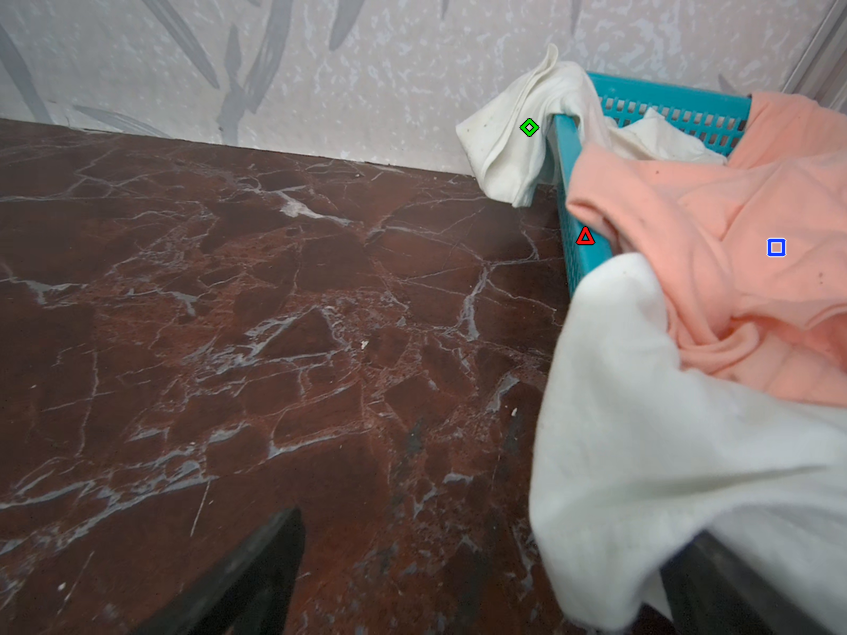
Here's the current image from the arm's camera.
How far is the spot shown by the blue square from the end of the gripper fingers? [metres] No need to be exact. 0.18
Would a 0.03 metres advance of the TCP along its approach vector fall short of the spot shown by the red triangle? yep
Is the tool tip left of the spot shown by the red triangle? yep
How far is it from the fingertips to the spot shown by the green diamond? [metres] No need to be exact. 0.25
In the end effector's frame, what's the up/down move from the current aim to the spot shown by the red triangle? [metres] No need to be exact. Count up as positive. +0.05
